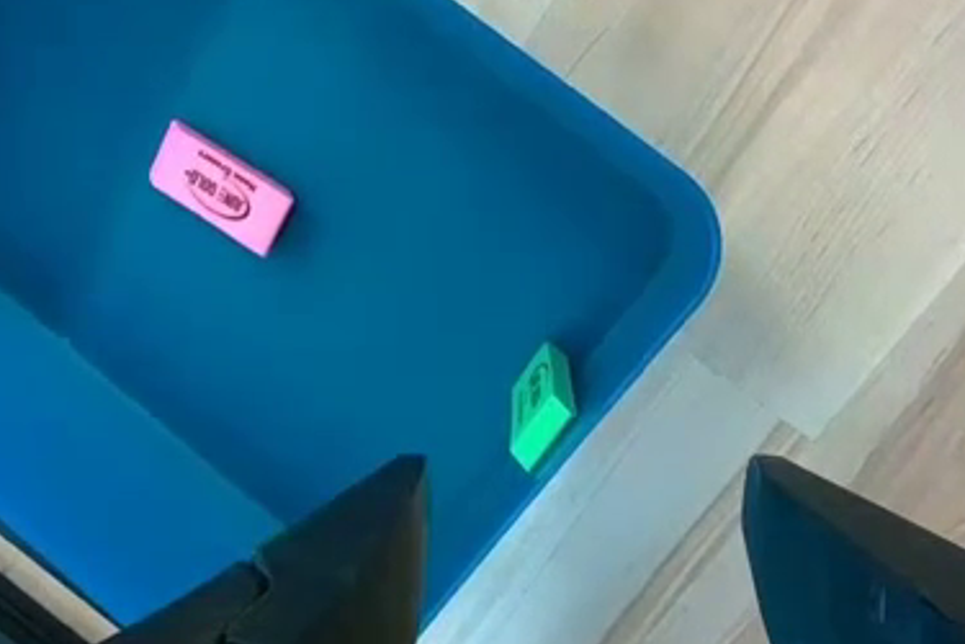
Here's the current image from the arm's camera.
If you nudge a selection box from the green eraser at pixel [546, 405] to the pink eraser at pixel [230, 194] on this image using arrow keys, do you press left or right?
left

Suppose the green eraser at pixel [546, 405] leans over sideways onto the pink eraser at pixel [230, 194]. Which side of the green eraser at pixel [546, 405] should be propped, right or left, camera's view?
left

